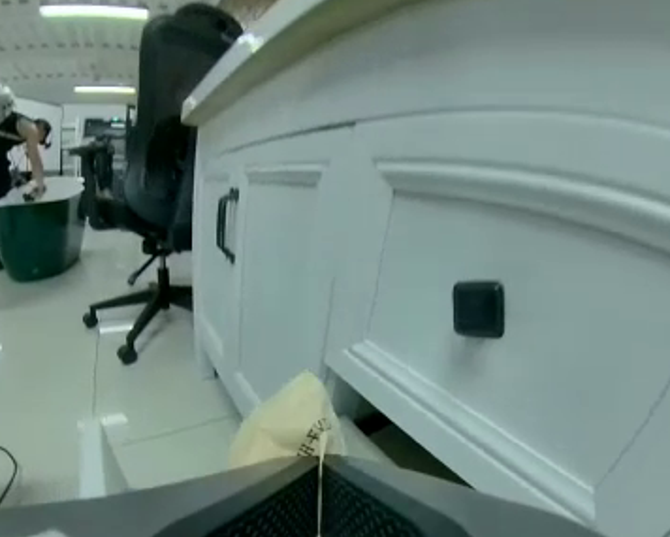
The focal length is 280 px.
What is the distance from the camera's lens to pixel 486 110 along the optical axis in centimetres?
14.3

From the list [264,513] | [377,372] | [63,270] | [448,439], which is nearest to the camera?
[264,513]

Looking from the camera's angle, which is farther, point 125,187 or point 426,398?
point 125,187

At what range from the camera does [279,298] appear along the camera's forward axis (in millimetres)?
352

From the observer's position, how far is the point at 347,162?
237 mm

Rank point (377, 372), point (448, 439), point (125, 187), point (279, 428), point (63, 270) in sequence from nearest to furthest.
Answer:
point (279, 428)
point (448, 439)
point (377, 372)
point (125, 187)
point (63, 270)

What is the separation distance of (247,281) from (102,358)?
2.726 feet

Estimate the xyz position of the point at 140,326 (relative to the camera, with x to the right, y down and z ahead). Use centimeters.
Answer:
(-70.9, 19.2, 88.6)

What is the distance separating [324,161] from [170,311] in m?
1.262

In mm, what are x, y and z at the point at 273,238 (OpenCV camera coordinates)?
(-77, -39, 358)

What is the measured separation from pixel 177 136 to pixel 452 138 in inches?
36.82

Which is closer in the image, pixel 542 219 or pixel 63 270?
pixel 542 219

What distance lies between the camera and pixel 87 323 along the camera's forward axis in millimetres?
957

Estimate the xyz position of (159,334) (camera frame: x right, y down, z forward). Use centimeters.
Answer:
(-72.1, 25.1, 101.7)

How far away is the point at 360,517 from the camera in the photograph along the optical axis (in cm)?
6.6

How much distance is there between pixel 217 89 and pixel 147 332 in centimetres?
99.9

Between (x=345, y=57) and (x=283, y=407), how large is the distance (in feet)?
0.914

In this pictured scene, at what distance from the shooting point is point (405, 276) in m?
0.195

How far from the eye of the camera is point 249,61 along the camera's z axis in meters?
0.324

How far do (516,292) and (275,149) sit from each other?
0.310 m

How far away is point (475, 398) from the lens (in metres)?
0.152

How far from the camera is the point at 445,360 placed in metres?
0.171

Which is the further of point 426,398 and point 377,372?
point 377,372
